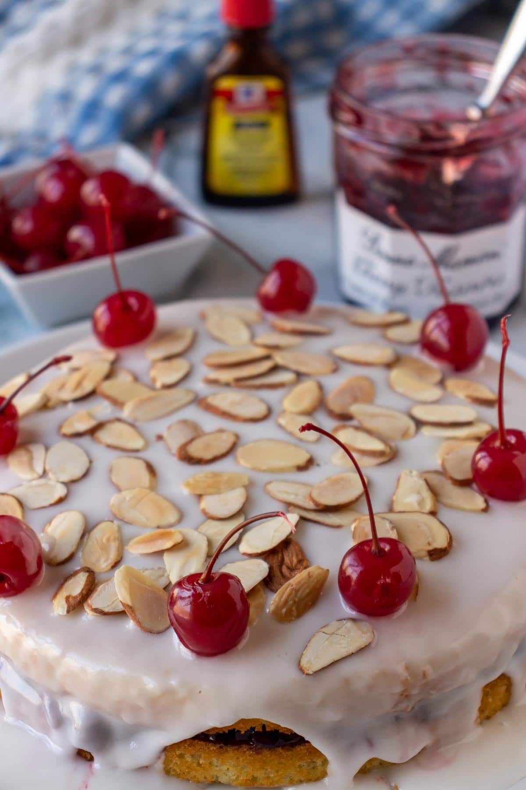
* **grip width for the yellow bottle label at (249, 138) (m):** 0.034
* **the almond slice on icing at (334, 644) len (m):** 0.019
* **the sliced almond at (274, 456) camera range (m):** 0.414
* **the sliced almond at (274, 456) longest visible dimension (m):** 0.021
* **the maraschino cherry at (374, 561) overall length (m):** 0.047
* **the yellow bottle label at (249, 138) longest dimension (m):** 0.050
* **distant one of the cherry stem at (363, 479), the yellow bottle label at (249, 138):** yellow bottle label
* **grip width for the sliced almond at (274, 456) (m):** 0.009
